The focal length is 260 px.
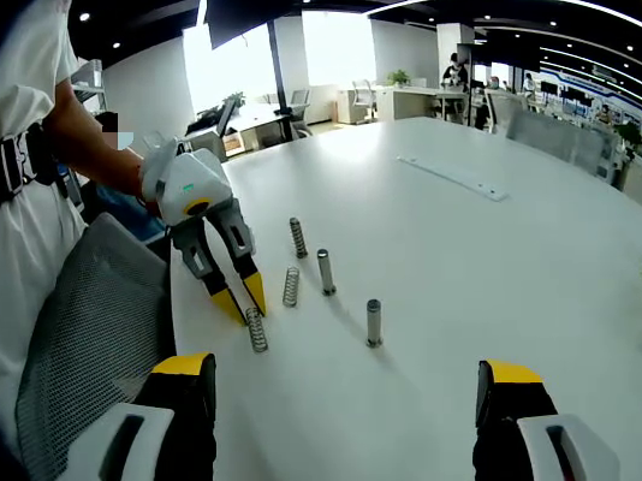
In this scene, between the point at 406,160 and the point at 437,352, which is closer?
the point at 437,352

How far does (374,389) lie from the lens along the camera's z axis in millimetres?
191

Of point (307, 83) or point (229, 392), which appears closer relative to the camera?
point (229, 392)

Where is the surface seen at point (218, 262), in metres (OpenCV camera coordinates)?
(-0.157, 0.034, 0.367)

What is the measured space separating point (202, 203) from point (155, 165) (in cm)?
6.0

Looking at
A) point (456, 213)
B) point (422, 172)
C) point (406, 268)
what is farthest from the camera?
point (422, 172)

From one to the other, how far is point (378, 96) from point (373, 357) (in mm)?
4355

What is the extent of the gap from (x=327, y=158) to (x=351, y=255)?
428 mm

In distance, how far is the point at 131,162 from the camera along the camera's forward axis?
0.828 ft

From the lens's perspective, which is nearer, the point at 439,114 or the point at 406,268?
the point at 406,268

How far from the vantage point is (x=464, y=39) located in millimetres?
3463

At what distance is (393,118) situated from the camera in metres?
3.558

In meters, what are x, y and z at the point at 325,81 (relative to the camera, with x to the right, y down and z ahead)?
(0.030, -2.969, 4.096)

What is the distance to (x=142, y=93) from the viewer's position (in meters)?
2.816

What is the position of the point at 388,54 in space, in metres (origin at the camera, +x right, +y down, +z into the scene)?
(1.325, -3.852, 4.113)

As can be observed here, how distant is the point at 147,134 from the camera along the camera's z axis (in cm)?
319.3

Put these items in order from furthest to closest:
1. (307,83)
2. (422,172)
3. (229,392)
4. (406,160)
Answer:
(307,83), (406,160), (422,172), (229,392)

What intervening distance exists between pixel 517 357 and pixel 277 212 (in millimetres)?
433

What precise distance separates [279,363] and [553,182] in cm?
75.7

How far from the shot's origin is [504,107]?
51.26 inches

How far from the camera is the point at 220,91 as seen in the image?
3414 millimetres

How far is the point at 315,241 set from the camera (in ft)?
1.241

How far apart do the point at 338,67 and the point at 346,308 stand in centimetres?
501.2
